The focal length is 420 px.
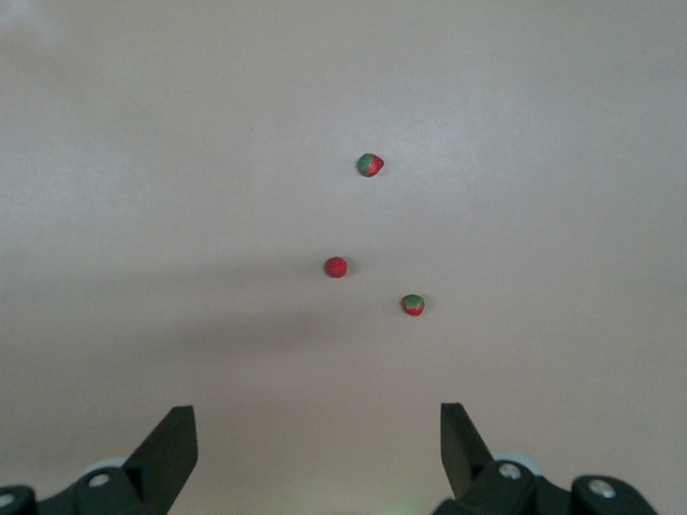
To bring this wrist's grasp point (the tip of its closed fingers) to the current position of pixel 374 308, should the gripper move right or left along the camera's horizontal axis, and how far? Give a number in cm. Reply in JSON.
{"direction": "right", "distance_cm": 5.4}

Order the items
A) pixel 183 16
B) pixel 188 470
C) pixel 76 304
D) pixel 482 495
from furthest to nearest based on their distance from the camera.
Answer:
pixel 76 304 > pixel 183 16 > pixel 188 470 > pixel 482 495

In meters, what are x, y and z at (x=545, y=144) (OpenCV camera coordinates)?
(0.291, -0.168, 0.602)

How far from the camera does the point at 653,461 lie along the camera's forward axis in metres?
0.68

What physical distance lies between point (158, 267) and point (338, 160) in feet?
1.06

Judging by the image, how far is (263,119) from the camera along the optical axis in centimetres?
60.4

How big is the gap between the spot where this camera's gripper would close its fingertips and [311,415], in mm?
555

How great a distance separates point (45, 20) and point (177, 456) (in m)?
0.71

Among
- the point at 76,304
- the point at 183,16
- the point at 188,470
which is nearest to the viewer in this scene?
the point at 188,470

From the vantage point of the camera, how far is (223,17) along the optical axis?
22.84 inches

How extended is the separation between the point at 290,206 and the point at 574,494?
1.846 feet

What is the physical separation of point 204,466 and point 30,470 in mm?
295

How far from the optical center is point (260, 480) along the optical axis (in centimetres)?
70.1

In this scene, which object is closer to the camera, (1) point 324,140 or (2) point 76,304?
(1) point 324,140

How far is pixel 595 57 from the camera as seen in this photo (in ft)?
1.90

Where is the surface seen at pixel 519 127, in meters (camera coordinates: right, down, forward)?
(0.250, -0.191, 0.598)

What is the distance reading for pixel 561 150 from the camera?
60.3 cm

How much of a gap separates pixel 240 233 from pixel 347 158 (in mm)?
196

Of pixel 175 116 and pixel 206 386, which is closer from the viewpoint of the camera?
pixel 175 116

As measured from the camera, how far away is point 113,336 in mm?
663

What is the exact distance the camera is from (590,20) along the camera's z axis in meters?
0.57

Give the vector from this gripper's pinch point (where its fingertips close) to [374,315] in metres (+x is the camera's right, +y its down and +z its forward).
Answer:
(0.054, 0.029, 0.487)

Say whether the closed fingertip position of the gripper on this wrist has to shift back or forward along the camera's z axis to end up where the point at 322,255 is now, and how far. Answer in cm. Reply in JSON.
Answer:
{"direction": "forward", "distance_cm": 47.3}

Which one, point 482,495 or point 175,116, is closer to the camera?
point 482,495

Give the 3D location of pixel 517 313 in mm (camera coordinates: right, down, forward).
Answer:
(268, 85, 646)

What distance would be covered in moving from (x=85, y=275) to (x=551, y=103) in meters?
0.75

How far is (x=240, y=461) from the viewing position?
0.70 m
